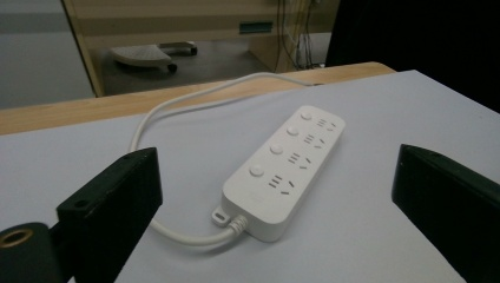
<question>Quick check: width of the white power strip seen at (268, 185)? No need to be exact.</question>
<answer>7 cm</answer>
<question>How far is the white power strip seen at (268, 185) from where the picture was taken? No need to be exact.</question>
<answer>25 cm</answer>
